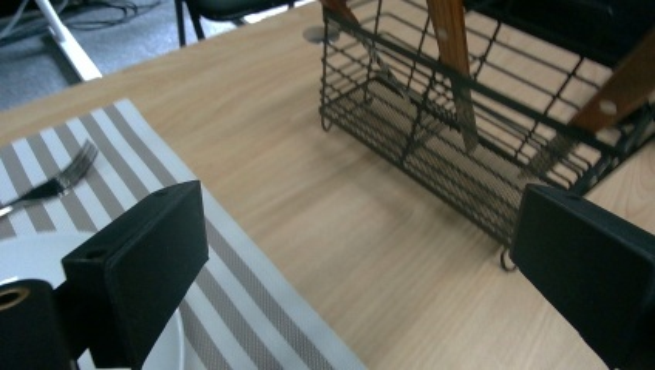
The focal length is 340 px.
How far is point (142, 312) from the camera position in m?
0.064

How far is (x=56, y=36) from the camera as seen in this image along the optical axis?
4.596ft

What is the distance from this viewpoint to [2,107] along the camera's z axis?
1.220 meters

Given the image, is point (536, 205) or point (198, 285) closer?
point (536, 205)

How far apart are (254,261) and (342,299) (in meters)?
0.069

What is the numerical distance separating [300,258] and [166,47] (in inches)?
61.60

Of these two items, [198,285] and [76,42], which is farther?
[76,42]

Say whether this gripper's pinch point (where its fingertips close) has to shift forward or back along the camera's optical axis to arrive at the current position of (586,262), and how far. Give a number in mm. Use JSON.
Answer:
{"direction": "back", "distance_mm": 45}

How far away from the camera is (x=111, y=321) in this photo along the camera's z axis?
0.058 metres

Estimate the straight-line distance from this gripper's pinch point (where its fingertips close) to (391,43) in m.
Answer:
0.135

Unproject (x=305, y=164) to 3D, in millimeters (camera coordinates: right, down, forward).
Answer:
(-21, -19, 306)

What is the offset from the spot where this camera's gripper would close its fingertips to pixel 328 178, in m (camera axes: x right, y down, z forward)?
(-0.009, -0.014, 0.183)

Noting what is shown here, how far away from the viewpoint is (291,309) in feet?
0.738

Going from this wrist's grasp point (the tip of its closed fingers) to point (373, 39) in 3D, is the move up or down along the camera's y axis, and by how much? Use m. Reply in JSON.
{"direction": "up", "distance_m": 0.102}

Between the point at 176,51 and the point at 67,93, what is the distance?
0.126 meters

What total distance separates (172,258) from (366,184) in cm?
23.1

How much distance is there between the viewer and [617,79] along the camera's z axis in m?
0.127

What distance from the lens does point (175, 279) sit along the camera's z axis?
0.249 ft

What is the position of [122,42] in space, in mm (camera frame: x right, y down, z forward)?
(-919, -643, 1492)

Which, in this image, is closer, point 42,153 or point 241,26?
point 42,153

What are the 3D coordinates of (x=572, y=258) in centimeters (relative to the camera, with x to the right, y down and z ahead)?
(5.3, 1.6, 7.2)

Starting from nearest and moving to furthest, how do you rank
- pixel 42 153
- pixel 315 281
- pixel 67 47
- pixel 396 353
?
pixel 396 353 → pixel 315 281 → pixel 42 153 → pixel 67 47

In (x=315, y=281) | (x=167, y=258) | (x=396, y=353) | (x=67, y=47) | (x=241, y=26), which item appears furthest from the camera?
(x=67, y=47)

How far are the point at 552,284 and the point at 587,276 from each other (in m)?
0.010

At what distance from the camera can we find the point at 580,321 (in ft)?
0.231

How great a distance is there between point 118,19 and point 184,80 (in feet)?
5.422

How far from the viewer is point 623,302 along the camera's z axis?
6.1cm
